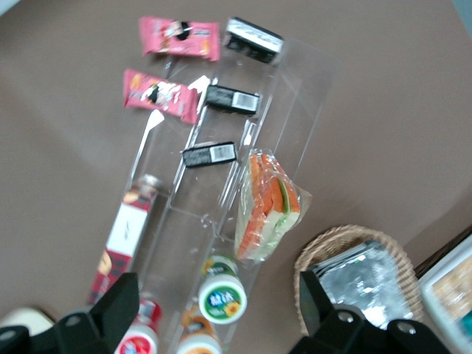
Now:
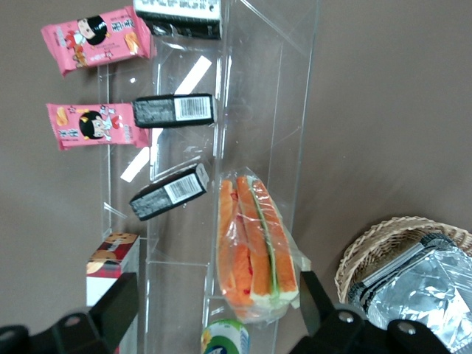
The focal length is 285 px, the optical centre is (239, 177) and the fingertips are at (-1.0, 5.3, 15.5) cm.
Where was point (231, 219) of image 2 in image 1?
[259, 175]
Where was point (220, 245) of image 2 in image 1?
[253, 186]
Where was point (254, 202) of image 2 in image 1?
[274, 169]
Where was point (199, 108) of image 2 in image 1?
[249, 102]
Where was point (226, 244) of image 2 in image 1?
[257, 185]
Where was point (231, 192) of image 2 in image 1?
[257, 162]
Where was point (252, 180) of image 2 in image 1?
[272, 158]
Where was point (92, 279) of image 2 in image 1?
[126, 208]
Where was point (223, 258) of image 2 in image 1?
[255, 192]
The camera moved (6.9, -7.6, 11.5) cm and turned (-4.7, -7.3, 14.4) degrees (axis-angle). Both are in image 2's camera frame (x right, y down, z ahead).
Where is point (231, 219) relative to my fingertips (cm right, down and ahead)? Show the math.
Match in image 1: (259, 175)
Lens distortion: small
With the camera's turn undone = (259, 175) rotated by (4.7, 7.3, -14.4) degrees = (292, 142)
Parallax in y = 142 - 219 = -77 px
Pixels from centre = 142 - 177 = -35 px
Depth = (focal length × move down - pixels from centre × move ahead) / parallax = (285 × (-7.6) - (-35) × 11.5) / (-77) = (-2166 - (-402.5)) / (-77) = -1763.5 / (-77) = 22.9 cm
Right of the camera = (x - centre x) × depth / focal length = (231 - 239) × 22.9 / 285 = -0.6 cm
Down from the camera = (y - centre y) × depth / focal length = (219 - 177) × 22.9 / 285 = 3.4 cm
Offset = (right, down, depth) - fingertips = (-0.6, 3.4, 22.9) - (-1.0, 5.3, 15.5) = (0.4, -1.9, 7.4) cm
Between the fingers? no
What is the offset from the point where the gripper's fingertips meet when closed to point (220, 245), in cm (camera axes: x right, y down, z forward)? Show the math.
Match in image 1: (253, 186)
Lens distortion: small
With the camera's turn undone = (253, 186) rotated by (4.7, 7.3, -14.4) degrees = (288, 154)
Parallax in y = 154 - 245 = -91 px
Pixels from centre = 154 - 177 = -23 px
Depth = (focal length × move down - pixels from centre × move ahead) / parallax = (285 × (-7.6) - (-23) × 11.5) / (-91) = (-2166 - (-264.5)) / (-91) = -1901.5 / (-91) = 20.9 cm
Right of the camera = (x - centre x) × depth / focal length = (220 - 239) × 20.9 / 285 = -1.4 cm
Down from the camera = (y - centre y) × depth / focal length = (245 - 177) × 20.9 / 285 = 5.0 cm
Offset = (right, down, depth) - fingertips = (-1.4, 5.0, 20.9) - (-1.0, 5.3, 15.5) = (-0.4, -0.3, 5.4) cm
Between the fingers? no
